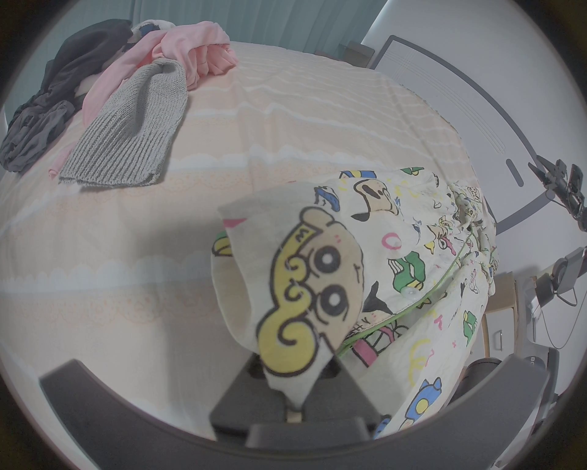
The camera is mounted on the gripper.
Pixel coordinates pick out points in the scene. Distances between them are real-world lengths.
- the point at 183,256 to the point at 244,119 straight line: 13.7 centimetres
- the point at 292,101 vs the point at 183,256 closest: the point at 183,256
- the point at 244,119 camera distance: 13.0 centimetres
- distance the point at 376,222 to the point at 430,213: 11.7 centimetres
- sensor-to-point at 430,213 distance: 14.2 centimetres
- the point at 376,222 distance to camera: 9.0 centimetres
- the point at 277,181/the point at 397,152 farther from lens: the point at 397,152
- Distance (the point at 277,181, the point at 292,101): 16.1 centimetres
